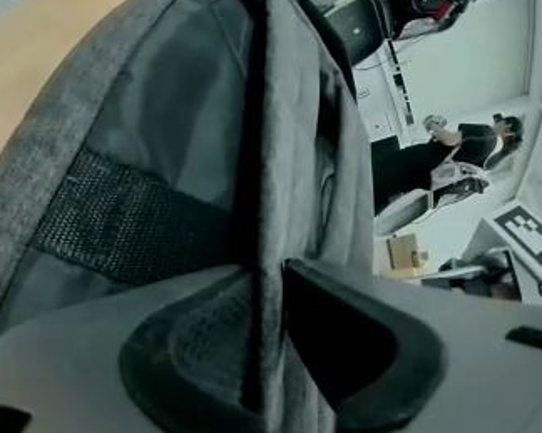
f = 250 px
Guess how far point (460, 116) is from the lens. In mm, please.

Around 2526 mm

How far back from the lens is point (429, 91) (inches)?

Around 89.4 in

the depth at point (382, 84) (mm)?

Around 1588 mm

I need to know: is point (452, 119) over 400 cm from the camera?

No

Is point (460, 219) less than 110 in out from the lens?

No

